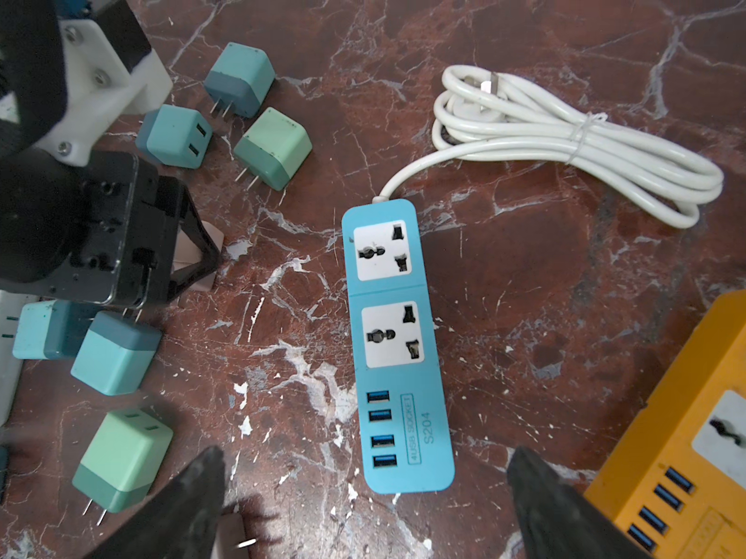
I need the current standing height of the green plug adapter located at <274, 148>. approximately 27 mm
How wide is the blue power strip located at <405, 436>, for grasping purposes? approximately 48 mm
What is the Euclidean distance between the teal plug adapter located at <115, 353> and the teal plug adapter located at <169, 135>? approximately 163 mm
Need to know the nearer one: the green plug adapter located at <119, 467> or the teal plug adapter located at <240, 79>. the green plug adapter
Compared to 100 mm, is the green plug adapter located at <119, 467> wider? nope
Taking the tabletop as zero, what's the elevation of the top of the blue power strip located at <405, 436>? approximately 31 mm
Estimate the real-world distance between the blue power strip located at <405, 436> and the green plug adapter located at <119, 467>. approximately 184 mm
